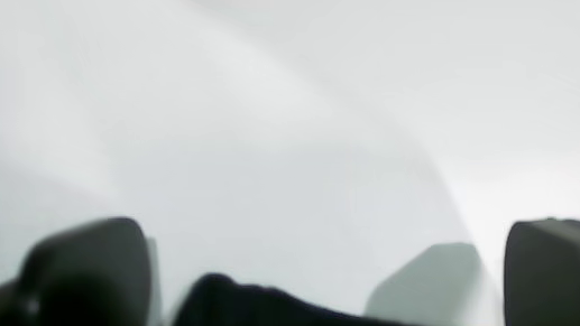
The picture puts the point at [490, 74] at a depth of 0.14 m.
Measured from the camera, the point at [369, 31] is 0.14 m away.
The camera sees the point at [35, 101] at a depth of 0.14 m.
